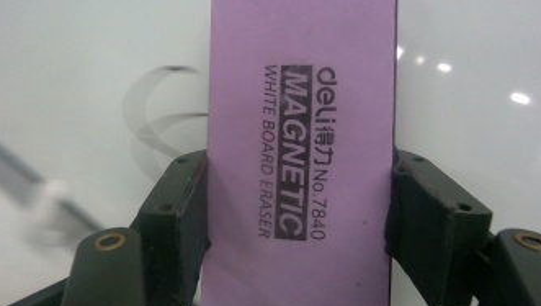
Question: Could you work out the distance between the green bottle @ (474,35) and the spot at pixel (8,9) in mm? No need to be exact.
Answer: can't see any green bottle

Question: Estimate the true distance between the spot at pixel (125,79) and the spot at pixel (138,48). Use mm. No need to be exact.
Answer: approx. 14 mm

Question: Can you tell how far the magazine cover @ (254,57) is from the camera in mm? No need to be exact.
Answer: not in view

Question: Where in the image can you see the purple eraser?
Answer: (298,157)

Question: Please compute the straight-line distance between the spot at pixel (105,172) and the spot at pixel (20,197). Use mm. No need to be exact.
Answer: approx. 74 mm

